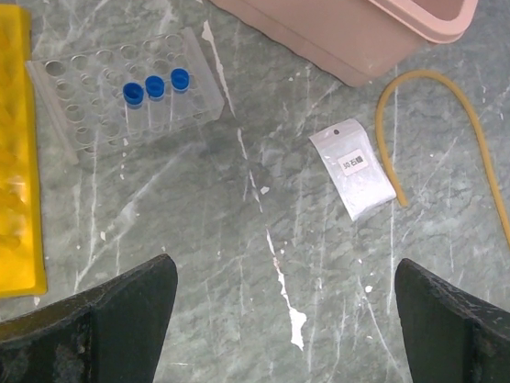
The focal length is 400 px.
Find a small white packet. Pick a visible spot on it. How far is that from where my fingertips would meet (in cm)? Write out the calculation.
Where the fingertips would meet: pixel (284, 263), depth ≈ 14.9 cm
Small white packet: pixel (340, 142), depth ≈ 40.5 cm
Ahead = object depth - fingertip depth = 40.5 - 14.9 = 25.6 cm
Right of the fingertips ≈ 4.7 cm
Down from the fingertips ≈ -9.3 cm
Straight-line distance = √(ahead² + right² + down²) = √(25.6² + 4.7² + (-9.3)²) = 27.6 cm
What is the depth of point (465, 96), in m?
0.476
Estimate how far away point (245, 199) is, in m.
0.369
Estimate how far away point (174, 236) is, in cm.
34.2
